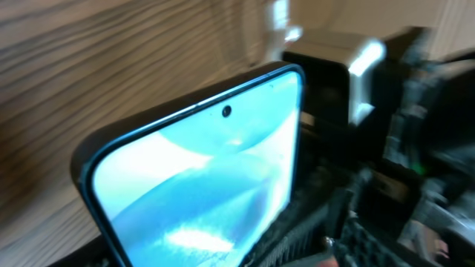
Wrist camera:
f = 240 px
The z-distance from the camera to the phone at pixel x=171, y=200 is seven centimetres.
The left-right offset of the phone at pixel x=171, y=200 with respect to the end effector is two centimetres left.
